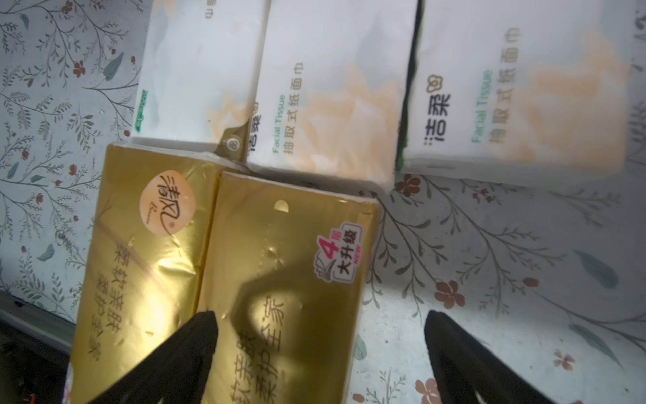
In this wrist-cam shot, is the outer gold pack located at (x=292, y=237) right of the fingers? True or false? false
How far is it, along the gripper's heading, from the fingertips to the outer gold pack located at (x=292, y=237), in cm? approximately 2 cm
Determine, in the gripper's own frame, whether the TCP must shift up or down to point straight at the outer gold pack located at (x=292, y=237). up
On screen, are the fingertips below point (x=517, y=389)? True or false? false
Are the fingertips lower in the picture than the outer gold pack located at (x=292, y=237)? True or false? true
